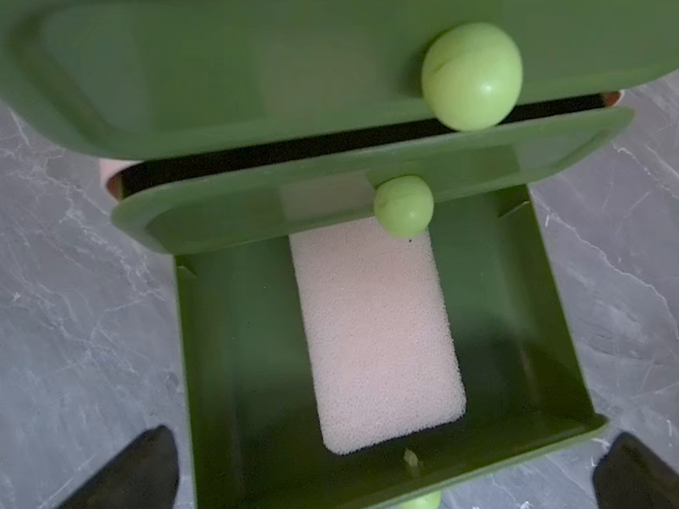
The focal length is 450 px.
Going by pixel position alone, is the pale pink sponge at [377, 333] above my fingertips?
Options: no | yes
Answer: yes
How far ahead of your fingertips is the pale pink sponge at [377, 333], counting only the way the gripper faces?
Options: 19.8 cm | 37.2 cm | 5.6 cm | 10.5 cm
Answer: 10.5 cm
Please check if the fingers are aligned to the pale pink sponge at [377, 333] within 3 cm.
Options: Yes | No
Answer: No
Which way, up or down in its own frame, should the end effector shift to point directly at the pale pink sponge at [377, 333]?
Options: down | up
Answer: down
